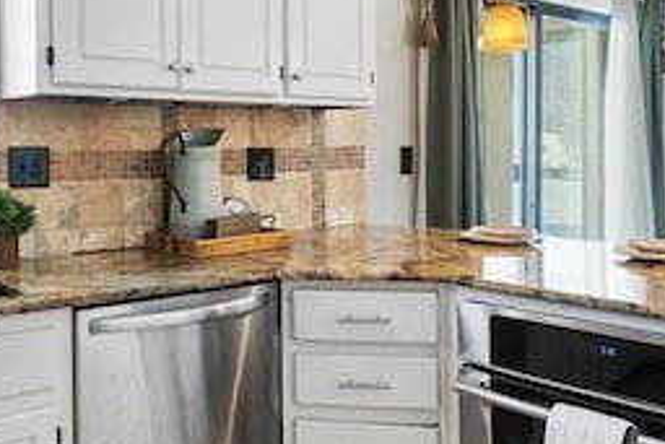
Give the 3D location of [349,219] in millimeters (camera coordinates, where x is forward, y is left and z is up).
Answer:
(3418, -56, 18)

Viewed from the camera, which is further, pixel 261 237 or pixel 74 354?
pixel 261 237

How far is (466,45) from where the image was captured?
3.68 meters

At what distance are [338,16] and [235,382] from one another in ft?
4.71

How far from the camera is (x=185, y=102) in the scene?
2648mm

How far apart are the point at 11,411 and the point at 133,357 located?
1.04ft

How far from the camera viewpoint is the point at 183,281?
2018 mm

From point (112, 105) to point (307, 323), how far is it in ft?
3.23

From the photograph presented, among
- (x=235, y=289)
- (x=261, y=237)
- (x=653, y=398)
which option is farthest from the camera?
(x=261, y=237)

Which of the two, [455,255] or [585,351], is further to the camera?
[455,255]

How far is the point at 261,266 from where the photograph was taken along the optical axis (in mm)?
2288

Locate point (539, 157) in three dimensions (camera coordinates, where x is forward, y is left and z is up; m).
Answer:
(4.69, -1.15, 0.39)

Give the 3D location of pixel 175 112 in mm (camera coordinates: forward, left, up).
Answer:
(2732, 564, 389)

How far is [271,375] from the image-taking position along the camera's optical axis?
7.40ft

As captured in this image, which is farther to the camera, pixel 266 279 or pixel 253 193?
pixel 253 193

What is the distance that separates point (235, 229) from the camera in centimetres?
261

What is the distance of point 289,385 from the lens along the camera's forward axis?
89.8 inches

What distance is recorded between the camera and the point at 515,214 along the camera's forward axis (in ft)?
14.8

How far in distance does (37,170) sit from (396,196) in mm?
1775

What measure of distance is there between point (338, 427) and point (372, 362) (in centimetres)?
21

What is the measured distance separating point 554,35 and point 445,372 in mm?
3121

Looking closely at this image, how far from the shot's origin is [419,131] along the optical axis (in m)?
3.71

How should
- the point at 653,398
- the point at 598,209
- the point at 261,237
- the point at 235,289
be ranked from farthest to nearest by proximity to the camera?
the point at 598,209 → the point at 261,237 → the point at 235,289 → the point at 653,398
